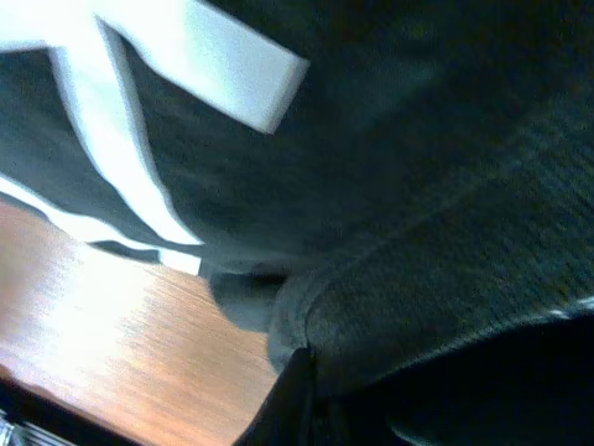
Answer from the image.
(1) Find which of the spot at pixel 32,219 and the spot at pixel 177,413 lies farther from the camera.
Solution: spot at pixel 177,413
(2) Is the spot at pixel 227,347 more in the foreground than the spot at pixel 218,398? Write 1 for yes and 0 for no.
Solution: 1
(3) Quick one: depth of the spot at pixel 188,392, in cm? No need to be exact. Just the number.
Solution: 28
